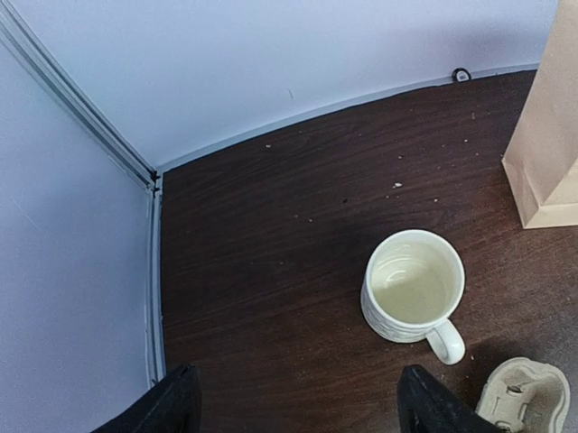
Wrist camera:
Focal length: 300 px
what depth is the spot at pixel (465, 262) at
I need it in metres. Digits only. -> 0.323
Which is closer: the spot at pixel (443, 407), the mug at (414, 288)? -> spot at pixel (443, 407)
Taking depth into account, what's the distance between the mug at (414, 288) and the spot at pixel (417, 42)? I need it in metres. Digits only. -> 0.400
